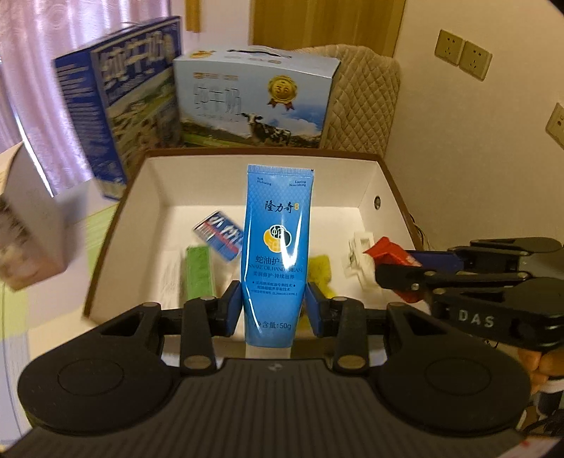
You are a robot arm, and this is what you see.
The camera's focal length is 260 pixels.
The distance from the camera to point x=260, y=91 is 37.9 cm.
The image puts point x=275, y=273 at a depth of 15.4 cm.
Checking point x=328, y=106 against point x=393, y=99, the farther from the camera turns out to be point x=393, y=99.
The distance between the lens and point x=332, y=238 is 40.1 cm.
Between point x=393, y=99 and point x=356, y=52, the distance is 24.2 cm.
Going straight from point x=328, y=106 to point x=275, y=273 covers 31.2 cm.
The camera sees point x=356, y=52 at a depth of 54.7 cm.
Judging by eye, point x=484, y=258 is 15.5 cm from the camera.
